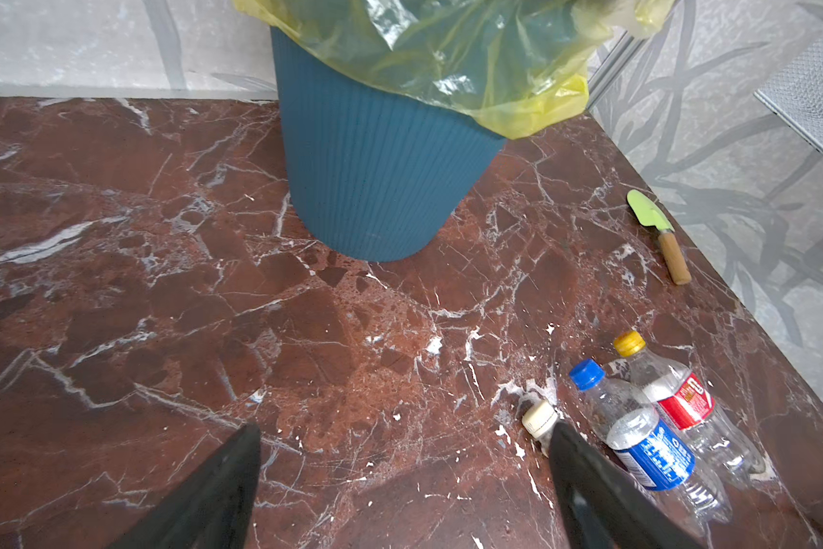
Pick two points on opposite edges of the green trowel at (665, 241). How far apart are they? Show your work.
Real size ≈ 18.2 cm
Endpoints: (636, 190), (689, 281)
Apparent size = √((689 - 636)² + (281 - 190)²) = 105 px
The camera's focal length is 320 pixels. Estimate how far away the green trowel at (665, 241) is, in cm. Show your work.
Distance from the camera = focal length · real size / apparent size = 320 · 18.2 / 105 = 55.5 cm
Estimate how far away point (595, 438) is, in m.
0.347
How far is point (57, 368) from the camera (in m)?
0.247
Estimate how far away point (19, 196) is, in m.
0.298
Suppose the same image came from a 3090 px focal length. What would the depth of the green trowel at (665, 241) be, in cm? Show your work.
Distance from the camera = focal length · real size / apparent size = 3090 · 18.2 / 105 = 535.6 cm
